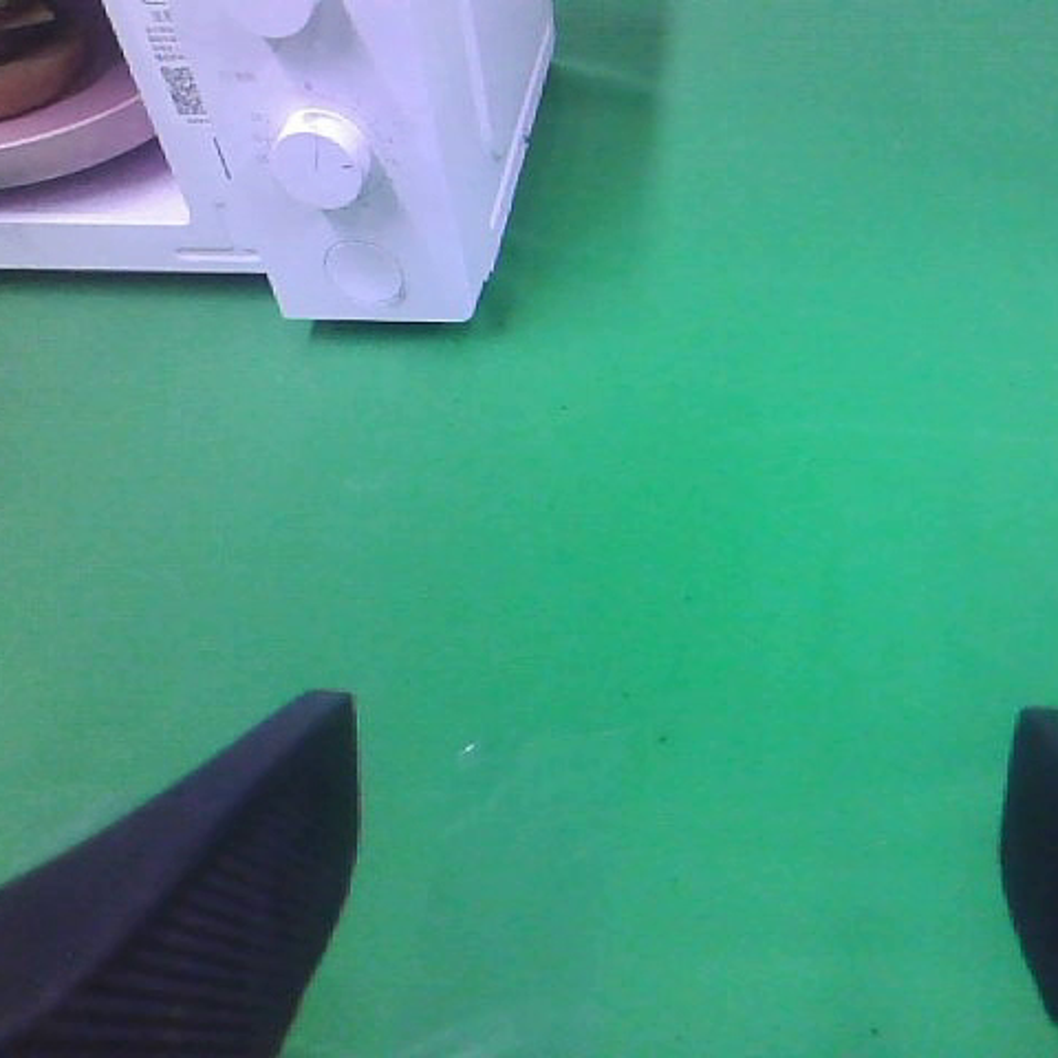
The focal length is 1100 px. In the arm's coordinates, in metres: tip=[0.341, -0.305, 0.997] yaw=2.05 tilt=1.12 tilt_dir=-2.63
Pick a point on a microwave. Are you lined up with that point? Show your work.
Microwave: pixel (428, 135)
Going straight down, the gripper lands: below the image
Gap right in the image ≈ -0.108 m
Gap up in the image ≈ 0.352 m
Image right, in the arm's axes = (cos(yaw), sin(yaw)) = (cos(2.05), sin(2.05)) = (-0.461, 0.887)
Image up, in the arm's axes = (-sin(yaw), cos(yaw)) = (-0.887, -0.461)
Move = gap right × image right + gap up × image up = -0.108 × (-0.461, 0.887) + 0.352 × (-0.887, -0.461) = (-0.262, -0.258) m
New position = tip + move = (0.341, -0.305) + (-0.262, -0.258) = (0.079, -0.563) m
Length of the move = √((-0.262)² + (-0.258)²) = 0.368 m
Lined up (within 0.02 m)? 0.368 ≥ 0.02, so no
